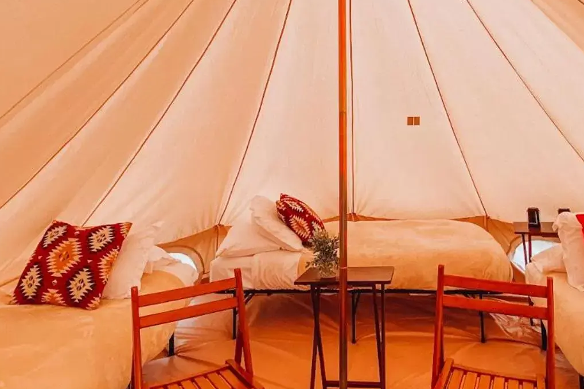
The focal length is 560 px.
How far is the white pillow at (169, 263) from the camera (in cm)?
339.5
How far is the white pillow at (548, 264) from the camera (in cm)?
319.5
